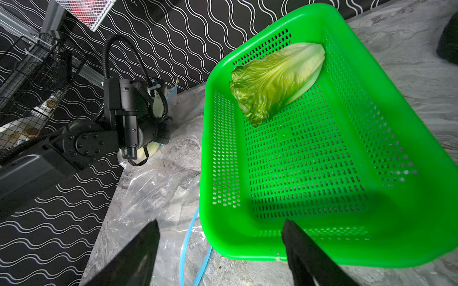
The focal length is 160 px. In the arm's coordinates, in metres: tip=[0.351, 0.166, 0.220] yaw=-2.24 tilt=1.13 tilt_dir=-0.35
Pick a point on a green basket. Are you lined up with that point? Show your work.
Green basket: at (247, 249)
Where the gripper would land if lowered vertically: (298, 244)
Offset right in the image ≈ -0.036 m
Offset up in the image ≈ -0.007 m
Image right, in the arm's axes = (cos(yaw), sin(yaw)) = (cos(-2.24), sin(-2.24)) = (-0.620, -0.784)
Image up, in the arm's axes = (-sin(yaw), cos(yaw)) = (0.784, -0.620)
Move = offset right * image right + offset up * image up = -0.036 * (-0.620, -0.784) + (-0.007) * (0.784, -0.620) = (0.017, 0.033) m
Target = tip + move = (0.351, 0.166) + (0.017, 0.033) = (0.368, 0.199) m
Distance to move = sqrt(0.017^2 + 0.033^2) = 0.037 m
Lined up (within 0.02 m)? 0.037 >= 0.02, so no
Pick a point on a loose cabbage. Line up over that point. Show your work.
Loose cabbage: at (274, 79)
Where the gripper would land if lowered vertically: (298, 244)
Offset right in the image ≈ 0.033 m (measured parallel to the ground, though from here the point appears left of the landing spot)
Offset up in the image ≈ 0.218 m
Image right, in the arm's axes = (cos(yaw), sin(yaw)) = (cos(-2.24), sin(-2.24)) = (-0.620, -0.784)
Image up, in the arm's axes = (-sin(yaw), cos(yaw)) = (0.784, -0.620)
Move = offset right * image right + offset up * image up = 0.033 * (-0.620, -0.784) + 0.218 * (0.784, -0.620) = (0.150, -0.161) m
Target = tip + move = (0.351, 0.166) + (0.150, -0.161) = (0.501, 0.005) m
Distance to move = sqrt(0.150^2 + (-0.161)^2) = 0.220 m
Lined up already (within 0.02 m)? 0.220 >= 0.02, so no
